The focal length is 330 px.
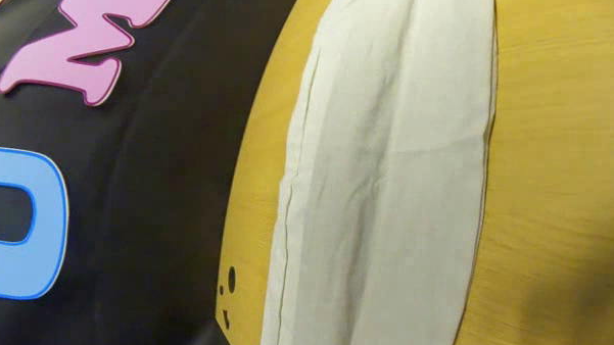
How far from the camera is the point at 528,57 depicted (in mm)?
158

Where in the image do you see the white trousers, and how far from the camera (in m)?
(386, 201), 0.235 m

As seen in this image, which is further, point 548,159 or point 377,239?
point 377,239

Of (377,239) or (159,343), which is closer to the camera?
(377,239)

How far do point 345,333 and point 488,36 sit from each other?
28.1 centimetres

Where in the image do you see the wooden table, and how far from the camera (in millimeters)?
(575, 201), 114 millimeters

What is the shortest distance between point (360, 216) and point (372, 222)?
11 millimetres

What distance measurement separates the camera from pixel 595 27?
0.118 metres

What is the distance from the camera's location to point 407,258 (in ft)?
0.660

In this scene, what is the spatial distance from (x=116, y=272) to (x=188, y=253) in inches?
7.01

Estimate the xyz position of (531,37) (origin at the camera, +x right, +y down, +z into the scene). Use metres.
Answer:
(0.132, -0.110, 0.158)

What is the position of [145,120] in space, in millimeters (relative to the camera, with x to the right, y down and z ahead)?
(-330, -133, 606)

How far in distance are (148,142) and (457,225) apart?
0.613m

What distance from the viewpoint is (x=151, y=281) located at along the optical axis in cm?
60.8

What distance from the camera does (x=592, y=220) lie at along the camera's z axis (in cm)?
10.4

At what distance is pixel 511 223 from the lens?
143mm

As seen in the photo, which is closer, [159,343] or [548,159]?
[548,159]

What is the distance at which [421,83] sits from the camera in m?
0.239

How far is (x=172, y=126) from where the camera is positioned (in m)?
0.643
